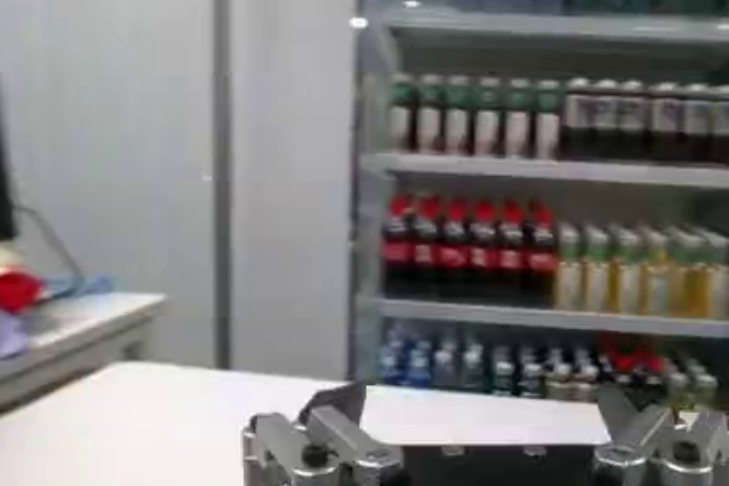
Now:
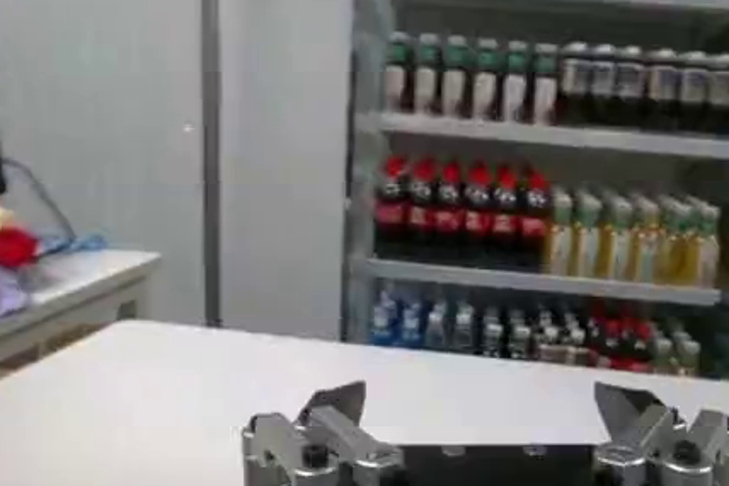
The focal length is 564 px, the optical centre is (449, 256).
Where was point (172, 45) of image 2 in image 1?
[185, 93]
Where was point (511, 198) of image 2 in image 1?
[518, 234]
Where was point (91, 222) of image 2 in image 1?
[101, 266]
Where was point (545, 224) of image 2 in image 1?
[554, 258]
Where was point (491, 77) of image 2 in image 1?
[494, 115]
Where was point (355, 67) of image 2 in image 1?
[359, 111]
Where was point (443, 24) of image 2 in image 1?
[447, 65]
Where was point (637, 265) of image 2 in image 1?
[648, 298]
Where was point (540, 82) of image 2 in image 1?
[543, 118]
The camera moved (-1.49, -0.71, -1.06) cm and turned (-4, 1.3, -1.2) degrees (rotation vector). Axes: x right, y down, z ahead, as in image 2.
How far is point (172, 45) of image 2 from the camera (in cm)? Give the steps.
In image 1: (185, 93)
Lens distortion: small
Corrected for the turn = (185, 93) rotated by (4, -1.3, 1.2) degrees = (167, 41)
Disparity in x = 167 - 172 = -5 px, too small to triangulate
Depth: about 194.3 cm
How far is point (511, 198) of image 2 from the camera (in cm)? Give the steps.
In image 1: (518, 234)
Lens distortion: small
Corrected for the turn = (518, 234) rotated by (4, -1.3, 1.2) degrees = (506, 196)
Disparity in x = 506 - 511 = -5 px, too small to triangulate
Depth: about 139.0 cm
